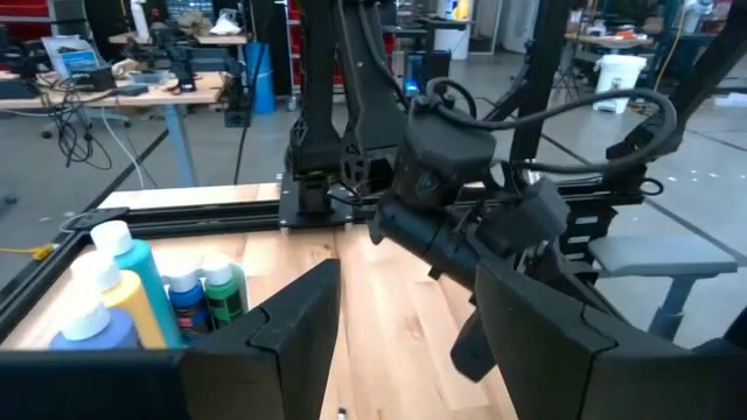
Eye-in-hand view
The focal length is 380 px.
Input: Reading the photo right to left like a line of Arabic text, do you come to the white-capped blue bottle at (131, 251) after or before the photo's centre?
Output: after
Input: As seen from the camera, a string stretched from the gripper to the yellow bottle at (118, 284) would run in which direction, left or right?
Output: left
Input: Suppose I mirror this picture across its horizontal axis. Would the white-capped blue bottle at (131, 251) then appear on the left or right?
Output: left
